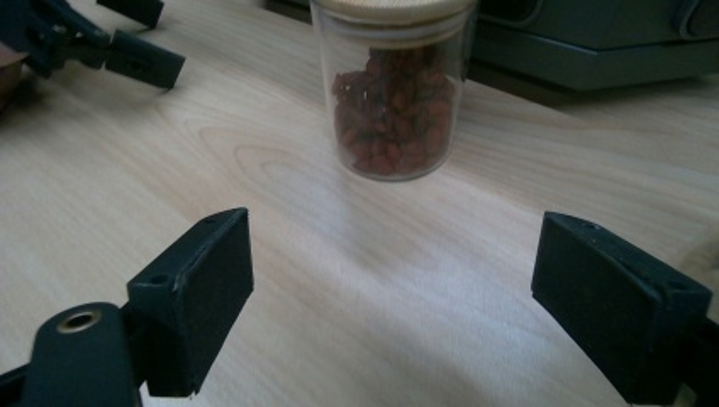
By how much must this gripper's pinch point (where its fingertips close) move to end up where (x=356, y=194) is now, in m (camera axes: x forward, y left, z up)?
(0.066, 0.010, 0.011)

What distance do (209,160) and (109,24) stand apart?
200mm

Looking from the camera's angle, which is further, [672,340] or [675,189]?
[675,189]

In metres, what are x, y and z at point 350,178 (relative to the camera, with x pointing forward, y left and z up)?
(0.185, 0.004, 0.012)

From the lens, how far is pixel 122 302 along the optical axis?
0.151m

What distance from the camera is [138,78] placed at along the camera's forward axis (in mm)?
217

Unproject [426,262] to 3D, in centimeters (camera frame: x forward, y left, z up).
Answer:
(15.5, -2.8, -2.5)

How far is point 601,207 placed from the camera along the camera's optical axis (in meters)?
0.166

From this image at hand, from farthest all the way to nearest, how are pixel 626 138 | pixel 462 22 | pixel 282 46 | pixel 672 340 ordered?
pixel 282 46 > pixel 626 138 > pixel 462 22 > pixel 672 340

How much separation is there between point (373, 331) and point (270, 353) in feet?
0.129

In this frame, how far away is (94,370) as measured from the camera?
0.049 m

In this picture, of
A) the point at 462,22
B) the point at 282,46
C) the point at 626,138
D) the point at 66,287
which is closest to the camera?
the point at 462,22

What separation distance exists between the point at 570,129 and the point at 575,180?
36 mm

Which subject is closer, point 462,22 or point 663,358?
point 663,358

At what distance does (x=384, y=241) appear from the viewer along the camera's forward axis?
162mm

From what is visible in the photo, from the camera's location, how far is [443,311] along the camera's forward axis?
142 mm

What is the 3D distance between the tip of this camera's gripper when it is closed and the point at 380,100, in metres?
0.057

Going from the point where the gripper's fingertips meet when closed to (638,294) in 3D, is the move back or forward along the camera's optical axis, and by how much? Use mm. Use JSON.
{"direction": "back", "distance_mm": 49}

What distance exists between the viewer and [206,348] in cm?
7.1

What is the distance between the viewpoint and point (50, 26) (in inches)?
7.22

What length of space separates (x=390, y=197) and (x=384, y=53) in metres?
0.069

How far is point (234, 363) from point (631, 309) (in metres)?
0.124

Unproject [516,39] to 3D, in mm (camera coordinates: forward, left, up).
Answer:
(184, -79, 82)

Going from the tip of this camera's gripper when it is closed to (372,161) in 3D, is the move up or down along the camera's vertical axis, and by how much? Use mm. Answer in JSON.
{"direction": "up", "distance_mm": 26}

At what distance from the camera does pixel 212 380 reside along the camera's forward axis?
132 millimetres

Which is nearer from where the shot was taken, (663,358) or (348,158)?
(663,358)

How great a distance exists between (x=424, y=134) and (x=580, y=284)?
9.8 cm
